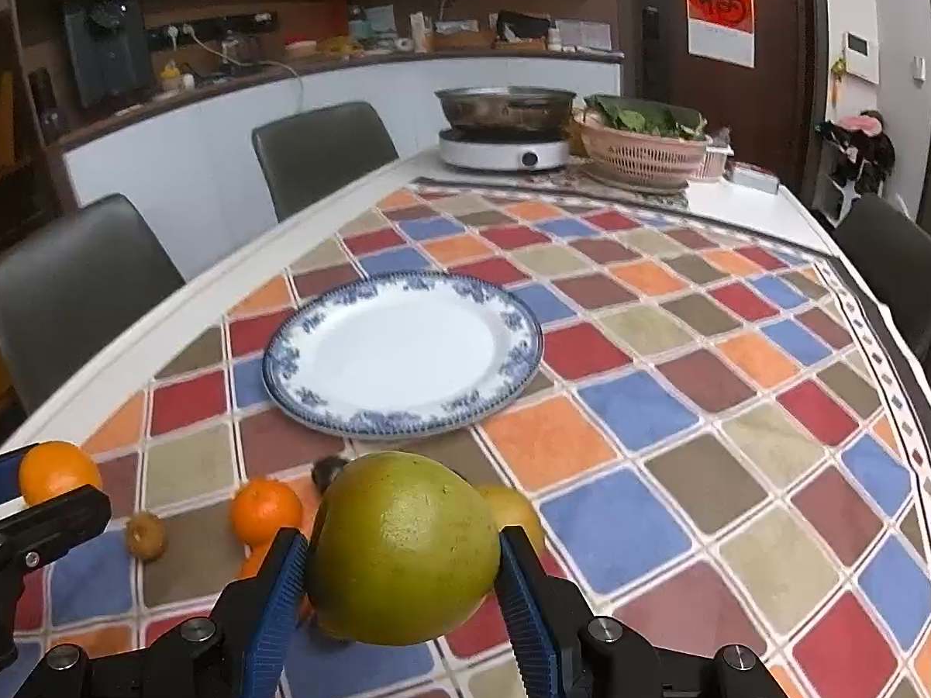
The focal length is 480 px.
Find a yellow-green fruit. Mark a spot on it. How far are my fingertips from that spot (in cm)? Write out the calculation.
Where the fingertips would meet: at (405, 542), depth: about 12.9 cm
Yellow-green fruit: at (403, 560), depth: about 9.7 cm
Ahead = object depth - fingertip depth = 9.7 - 12.9 = -3.2 cm
Right of the fingertips: about -0.1 cm
Down from the fingertips: about -0.5 cm
Distance = sqrt(ahead^2 + right^2 + down^2) = sqrt((-3.2)^2 + (-0.1)^2 + (-0.5)^2) = 3.2 cm
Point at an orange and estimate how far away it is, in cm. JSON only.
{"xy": [54, 469], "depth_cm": 13.1}
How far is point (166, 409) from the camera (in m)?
0.357
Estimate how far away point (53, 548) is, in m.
0.112
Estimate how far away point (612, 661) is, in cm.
6.5
